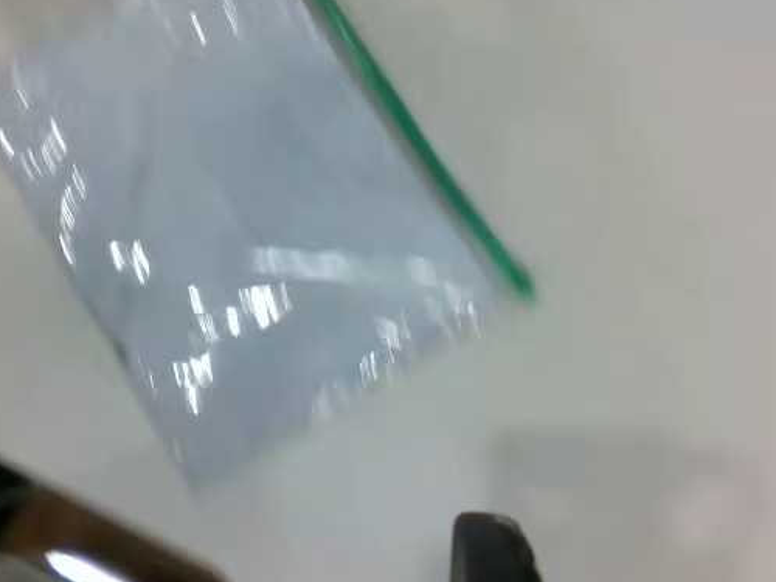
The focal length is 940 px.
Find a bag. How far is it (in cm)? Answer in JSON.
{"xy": [242, 207], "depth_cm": 58.9}
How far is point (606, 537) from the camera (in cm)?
52.9
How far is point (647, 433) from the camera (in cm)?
53.2
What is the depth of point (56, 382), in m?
0.595
